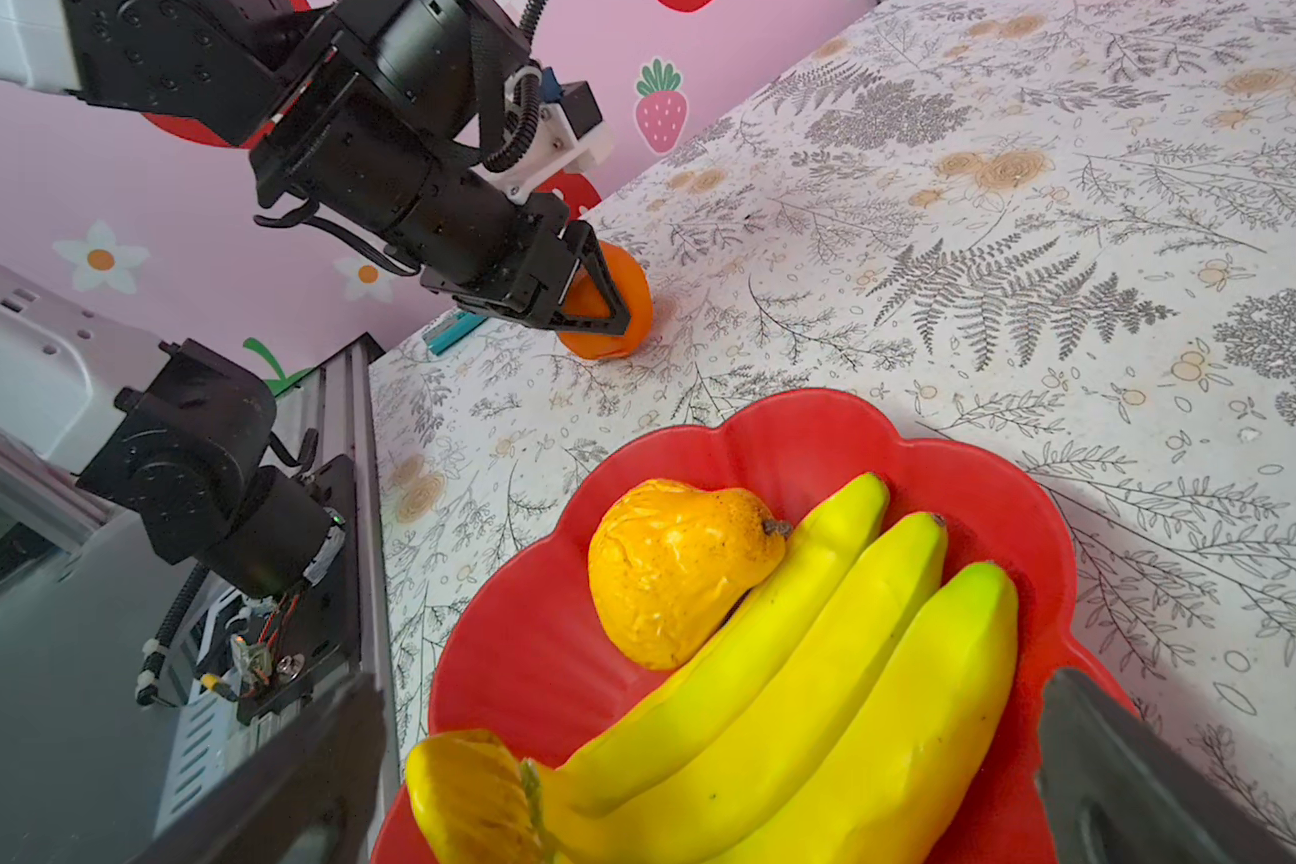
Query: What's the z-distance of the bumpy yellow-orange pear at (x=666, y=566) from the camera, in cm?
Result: Maybe 25.0 centimetres.
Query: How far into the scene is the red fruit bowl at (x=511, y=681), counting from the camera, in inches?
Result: 11.0 inches.
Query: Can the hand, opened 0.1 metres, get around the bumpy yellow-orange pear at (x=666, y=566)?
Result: Yes
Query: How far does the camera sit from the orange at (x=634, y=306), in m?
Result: I'd estimate 0.451 metres.
